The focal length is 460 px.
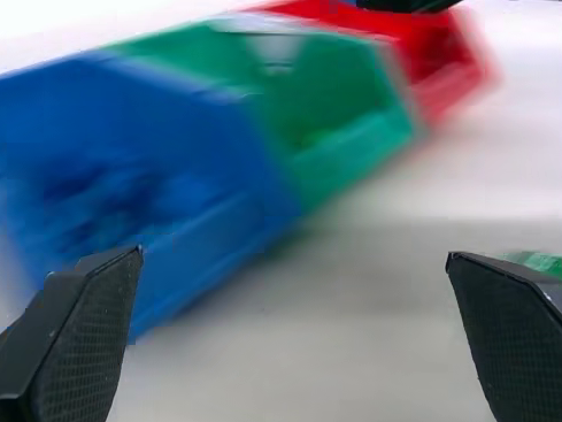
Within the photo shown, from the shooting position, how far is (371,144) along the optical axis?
27.5 cm

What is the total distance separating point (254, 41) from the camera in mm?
337

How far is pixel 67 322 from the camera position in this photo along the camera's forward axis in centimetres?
6.4

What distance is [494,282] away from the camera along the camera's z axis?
85 mm

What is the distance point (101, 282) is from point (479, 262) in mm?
72

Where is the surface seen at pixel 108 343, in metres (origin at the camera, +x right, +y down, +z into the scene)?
(-0.031, 0.024, 0.078)

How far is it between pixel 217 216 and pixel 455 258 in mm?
120

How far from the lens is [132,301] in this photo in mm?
92

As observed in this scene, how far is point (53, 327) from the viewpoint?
0.063 metres

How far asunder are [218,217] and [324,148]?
7.6 centimetres

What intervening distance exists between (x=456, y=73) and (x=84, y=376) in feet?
1.163

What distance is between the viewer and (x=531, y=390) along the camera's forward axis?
7.2 cm

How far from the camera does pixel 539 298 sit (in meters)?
0.072

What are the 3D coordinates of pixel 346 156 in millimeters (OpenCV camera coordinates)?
(37, -30, 259)

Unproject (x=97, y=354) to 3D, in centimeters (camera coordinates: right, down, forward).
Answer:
(-3.1, 2.4, 7.3)

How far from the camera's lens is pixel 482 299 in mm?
89
